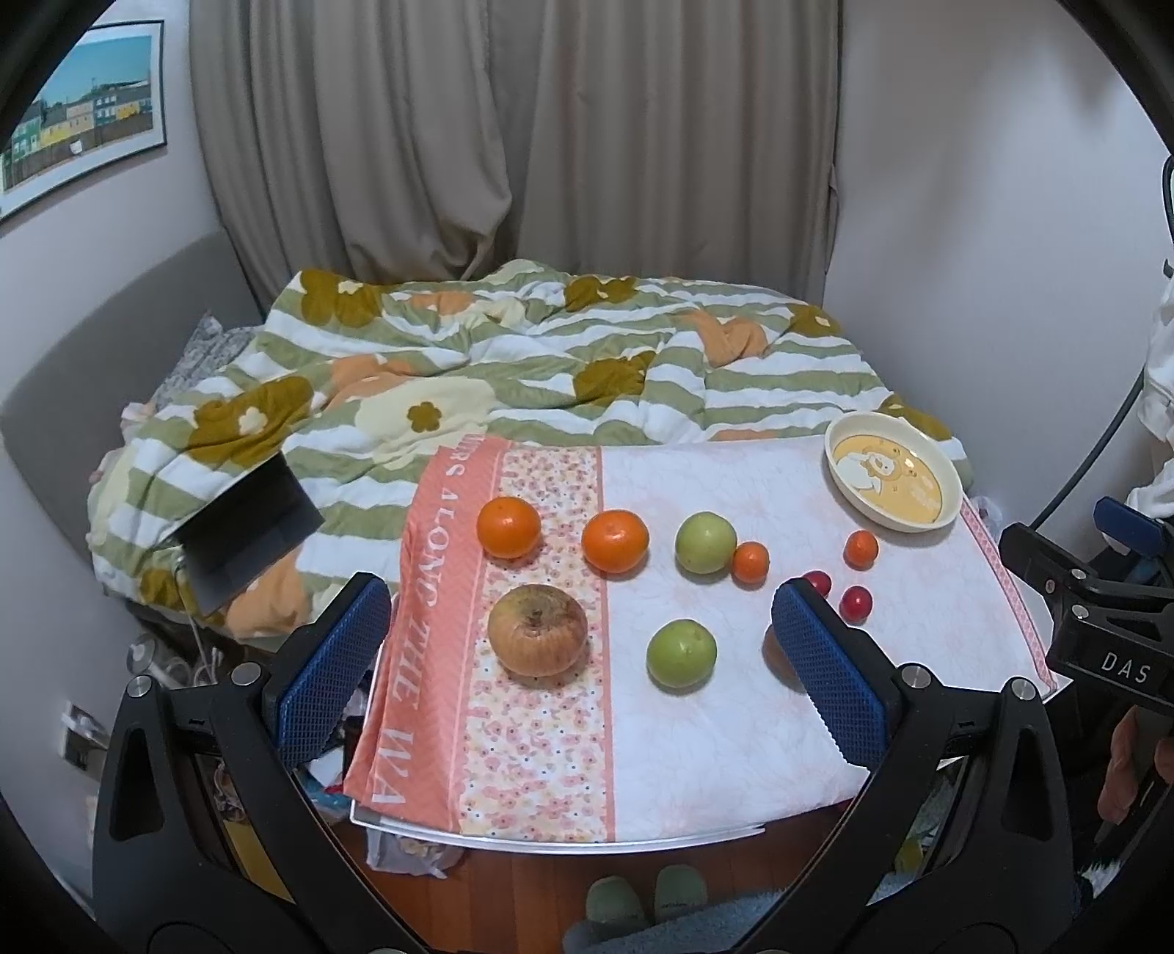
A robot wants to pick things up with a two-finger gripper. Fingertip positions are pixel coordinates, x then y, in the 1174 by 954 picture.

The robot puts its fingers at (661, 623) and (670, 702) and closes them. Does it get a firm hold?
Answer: Yes

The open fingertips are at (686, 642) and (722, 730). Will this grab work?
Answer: No

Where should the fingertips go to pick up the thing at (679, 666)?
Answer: [[636, 644], [721, 677]]

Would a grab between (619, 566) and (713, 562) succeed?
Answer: No

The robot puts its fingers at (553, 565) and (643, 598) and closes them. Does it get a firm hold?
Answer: No

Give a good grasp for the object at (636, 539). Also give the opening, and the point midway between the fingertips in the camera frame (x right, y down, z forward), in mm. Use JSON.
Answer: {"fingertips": [[569, 548], [657, 554]], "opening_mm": 78, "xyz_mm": [26, 91, 394]}

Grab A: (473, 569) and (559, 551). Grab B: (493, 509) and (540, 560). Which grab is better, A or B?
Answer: B

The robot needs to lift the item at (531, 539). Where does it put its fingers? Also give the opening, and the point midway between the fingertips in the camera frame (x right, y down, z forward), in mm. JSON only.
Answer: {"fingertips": [[469, 545], [553, 528]], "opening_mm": 78, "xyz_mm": [-66, 80, 402]}

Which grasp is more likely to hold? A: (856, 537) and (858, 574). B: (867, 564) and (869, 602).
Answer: A

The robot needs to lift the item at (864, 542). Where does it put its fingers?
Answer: [[836, 539], [878, 571]]

